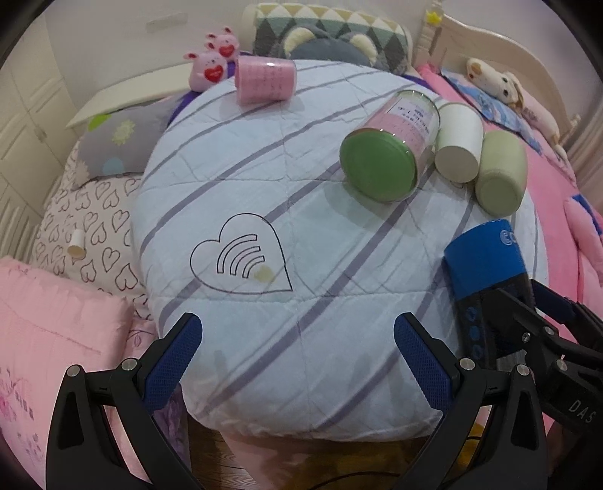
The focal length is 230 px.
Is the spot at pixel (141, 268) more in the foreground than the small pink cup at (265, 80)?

yes

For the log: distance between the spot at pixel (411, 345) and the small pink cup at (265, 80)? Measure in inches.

~10.7in

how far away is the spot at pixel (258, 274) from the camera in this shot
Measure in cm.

~14.9cm

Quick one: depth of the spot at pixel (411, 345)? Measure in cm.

~8.7cm

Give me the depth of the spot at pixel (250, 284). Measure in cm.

~14.6cm

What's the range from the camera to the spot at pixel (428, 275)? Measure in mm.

~158mm

